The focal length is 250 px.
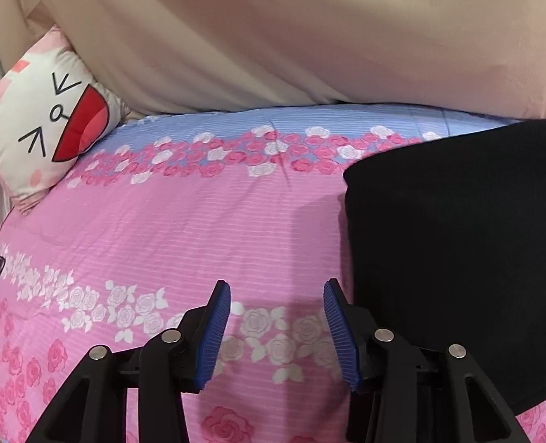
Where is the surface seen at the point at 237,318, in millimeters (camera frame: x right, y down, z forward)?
(-28, 76, 191)

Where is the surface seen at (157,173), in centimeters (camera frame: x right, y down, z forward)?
(-17.6, -7.3, 35.9)

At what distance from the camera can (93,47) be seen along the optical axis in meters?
0.347

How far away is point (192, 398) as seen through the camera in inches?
5.75

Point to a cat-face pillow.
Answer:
[49, 128]

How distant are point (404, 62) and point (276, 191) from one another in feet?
0.891

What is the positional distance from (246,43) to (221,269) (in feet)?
1.104

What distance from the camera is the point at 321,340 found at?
17.0 cm

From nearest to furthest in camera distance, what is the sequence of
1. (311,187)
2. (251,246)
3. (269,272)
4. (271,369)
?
(271,369) → (269,272) → (251,246) → (311,187)

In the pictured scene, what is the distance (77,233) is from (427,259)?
16.16 inches

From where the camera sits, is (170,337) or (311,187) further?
(311,187)

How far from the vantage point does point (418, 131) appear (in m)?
0.354

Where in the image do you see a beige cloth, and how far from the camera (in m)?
(297, 29), 0.280 m

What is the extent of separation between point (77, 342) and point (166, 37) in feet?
1.508

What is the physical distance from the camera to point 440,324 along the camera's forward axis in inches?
4.78

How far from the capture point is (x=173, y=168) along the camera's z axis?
0.361 meters

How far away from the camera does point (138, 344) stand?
0.585 ft

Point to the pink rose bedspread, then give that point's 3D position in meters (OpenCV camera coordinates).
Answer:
(193,235), at (-0.083, 0.015, 0.259)

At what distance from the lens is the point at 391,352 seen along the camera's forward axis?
6.7 cm

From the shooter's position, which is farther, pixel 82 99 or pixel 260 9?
pixel 82 99
